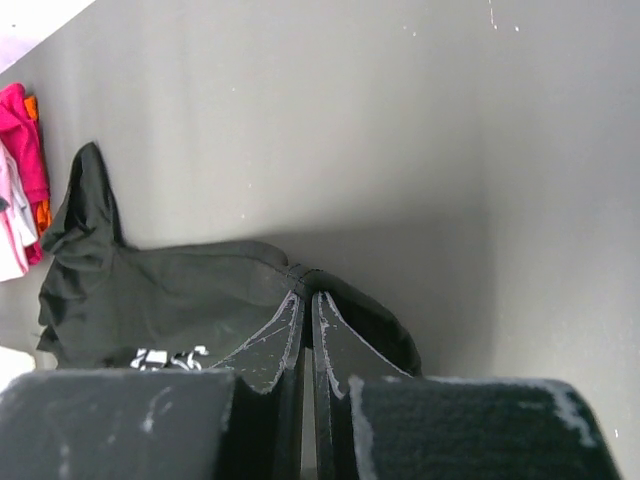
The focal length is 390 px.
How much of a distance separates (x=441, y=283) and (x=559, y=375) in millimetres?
83

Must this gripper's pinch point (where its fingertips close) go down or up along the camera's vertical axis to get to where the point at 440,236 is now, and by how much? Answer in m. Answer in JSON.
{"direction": "up", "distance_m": 0.025}

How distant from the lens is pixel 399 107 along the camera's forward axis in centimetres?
26.5

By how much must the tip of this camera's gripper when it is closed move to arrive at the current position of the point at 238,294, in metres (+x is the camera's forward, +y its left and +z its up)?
(0.208, 0.070, -0.026)

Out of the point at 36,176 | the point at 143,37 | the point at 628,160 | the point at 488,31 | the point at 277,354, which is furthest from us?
the point at 36,176

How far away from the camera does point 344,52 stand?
28.5 cm

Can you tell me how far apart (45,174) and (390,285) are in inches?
21.06

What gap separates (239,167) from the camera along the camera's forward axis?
1.143 feet

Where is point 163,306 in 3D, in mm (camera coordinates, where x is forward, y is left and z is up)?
(415, 166, -67)

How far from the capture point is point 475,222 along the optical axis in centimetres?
24.2

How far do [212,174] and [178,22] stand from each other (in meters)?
0.16

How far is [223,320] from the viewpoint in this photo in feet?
1.21

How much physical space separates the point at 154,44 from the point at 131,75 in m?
0.05

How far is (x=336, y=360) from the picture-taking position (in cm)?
8.1

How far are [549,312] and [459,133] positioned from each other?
119 millimetres

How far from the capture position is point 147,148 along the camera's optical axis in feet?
1.38

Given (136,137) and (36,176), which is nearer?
(136,137)

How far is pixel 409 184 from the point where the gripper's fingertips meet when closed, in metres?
0.14

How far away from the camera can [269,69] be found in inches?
12.74

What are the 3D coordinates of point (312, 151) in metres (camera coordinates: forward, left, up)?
(0.305, 0.006, 0.071)

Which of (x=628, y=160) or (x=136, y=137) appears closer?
(x=628, y=160)

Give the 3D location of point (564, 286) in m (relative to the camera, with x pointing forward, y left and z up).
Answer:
(0.218, -0.138, -0.024)

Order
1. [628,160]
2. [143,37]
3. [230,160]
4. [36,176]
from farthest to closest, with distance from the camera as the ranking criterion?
[36,176], [143,37], [230,160], [628,160]

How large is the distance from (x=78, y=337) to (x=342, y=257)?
40.3 centimetres

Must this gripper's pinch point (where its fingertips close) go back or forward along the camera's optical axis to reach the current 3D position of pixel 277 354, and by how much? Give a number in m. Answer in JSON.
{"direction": "back", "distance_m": 0.064}

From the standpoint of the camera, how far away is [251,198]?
13.51 inches

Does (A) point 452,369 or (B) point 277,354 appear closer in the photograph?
(B) point 277,354
